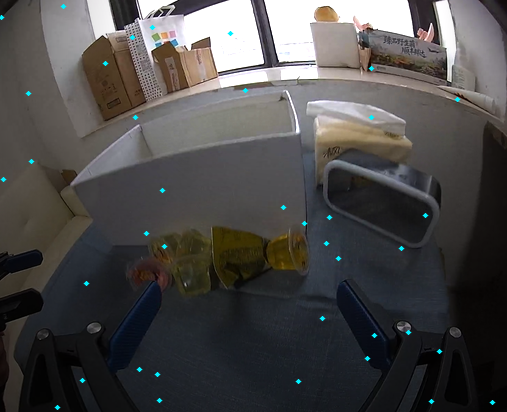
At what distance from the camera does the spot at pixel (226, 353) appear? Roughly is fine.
Roughly 144 millimetres.
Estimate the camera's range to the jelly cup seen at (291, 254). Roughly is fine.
Roughly 174 millimetres.
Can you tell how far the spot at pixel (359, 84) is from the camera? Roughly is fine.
Roughly 331 millimetres.
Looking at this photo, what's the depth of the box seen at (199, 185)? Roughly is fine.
Roughly 192 millimetres.
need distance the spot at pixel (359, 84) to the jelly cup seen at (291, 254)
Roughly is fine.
Roughly 366 millimetres.
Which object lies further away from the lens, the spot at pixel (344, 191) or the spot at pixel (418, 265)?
The spot at pixel (344, 191).
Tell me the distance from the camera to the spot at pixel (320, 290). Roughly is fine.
Roughly 176 millimetres.
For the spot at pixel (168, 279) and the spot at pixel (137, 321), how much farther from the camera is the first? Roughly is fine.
Roughly 127 millimetres.
